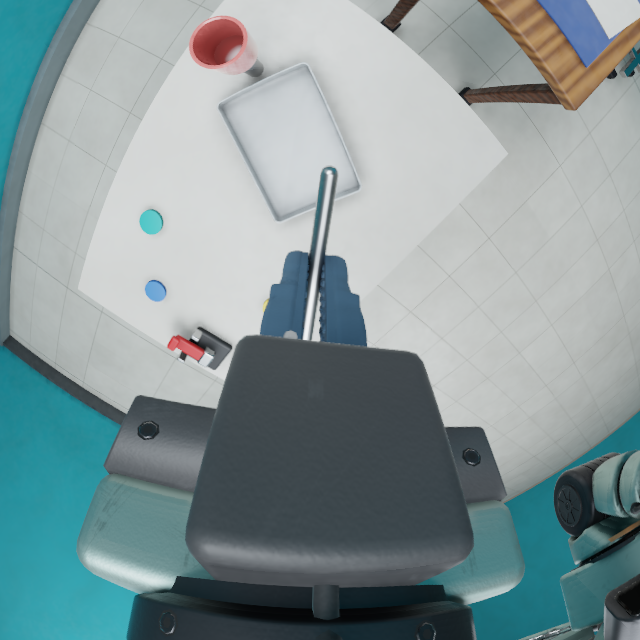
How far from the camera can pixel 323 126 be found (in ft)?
1.421

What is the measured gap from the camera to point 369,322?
180.4cm

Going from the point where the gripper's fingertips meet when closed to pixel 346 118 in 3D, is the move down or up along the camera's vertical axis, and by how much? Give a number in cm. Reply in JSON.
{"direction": "up", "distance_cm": 28.1}

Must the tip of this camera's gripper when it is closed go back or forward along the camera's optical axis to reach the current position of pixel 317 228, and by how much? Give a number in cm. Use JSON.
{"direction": "back", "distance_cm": 2.2}

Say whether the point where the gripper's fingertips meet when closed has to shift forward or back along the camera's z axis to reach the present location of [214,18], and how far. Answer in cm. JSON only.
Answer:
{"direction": "forward", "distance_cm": 3.5}

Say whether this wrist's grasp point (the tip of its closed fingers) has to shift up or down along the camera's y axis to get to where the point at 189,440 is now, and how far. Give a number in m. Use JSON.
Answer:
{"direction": "down", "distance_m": 0.050}

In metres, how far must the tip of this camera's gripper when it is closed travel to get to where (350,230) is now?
0.394

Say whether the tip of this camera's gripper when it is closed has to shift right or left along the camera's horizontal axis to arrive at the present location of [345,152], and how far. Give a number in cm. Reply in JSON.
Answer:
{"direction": "right", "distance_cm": 4.2}

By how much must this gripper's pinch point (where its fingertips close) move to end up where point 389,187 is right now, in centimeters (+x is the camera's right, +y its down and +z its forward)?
(11.7, -19.0, 32.5)

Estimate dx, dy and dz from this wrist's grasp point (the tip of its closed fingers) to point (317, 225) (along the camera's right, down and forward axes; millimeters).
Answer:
(2, -16, -23)

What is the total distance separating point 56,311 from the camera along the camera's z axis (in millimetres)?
1756

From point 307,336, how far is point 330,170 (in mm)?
89

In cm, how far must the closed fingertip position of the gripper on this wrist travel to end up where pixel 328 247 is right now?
40.1

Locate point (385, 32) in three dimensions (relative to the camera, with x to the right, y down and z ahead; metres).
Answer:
(0.098, -0.432, 0.342)

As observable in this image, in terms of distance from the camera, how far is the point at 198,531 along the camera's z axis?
0.025 metres

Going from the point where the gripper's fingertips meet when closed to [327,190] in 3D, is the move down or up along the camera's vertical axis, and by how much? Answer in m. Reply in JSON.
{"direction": "up", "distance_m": 0.029}

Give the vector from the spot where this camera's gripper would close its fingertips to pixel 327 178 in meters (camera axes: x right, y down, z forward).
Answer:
(0.006, -0.034, -0.036)

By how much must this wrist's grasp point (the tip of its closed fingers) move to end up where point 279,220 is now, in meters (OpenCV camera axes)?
(-0.063, -0.134, 0.337)
